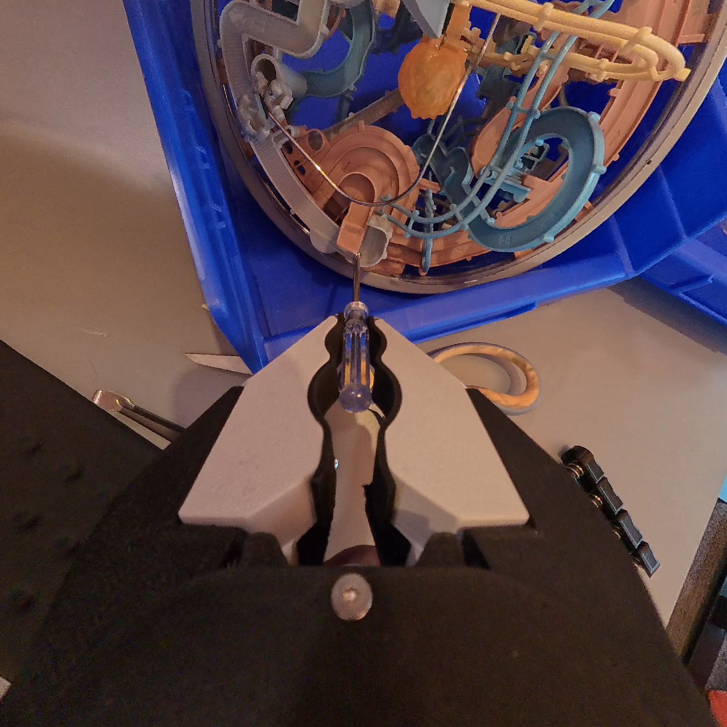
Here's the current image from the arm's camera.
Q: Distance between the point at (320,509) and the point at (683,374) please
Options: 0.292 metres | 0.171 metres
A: 0.292 metres
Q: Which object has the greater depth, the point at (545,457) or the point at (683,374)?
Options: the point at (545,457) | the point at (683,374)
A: the point at (683,374)
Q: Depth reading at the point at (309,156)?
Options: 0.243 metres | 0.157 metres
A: 0.157 metres
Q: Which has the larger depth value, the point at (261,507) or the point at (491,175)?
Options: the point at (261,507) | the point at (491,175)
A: the point at (491,175)
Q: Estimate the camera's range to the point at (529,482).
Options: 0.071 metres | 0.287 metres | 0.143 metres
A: 0.071 metres
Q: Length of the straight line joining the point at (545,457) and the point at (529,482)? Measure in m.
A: 0.009 metres.
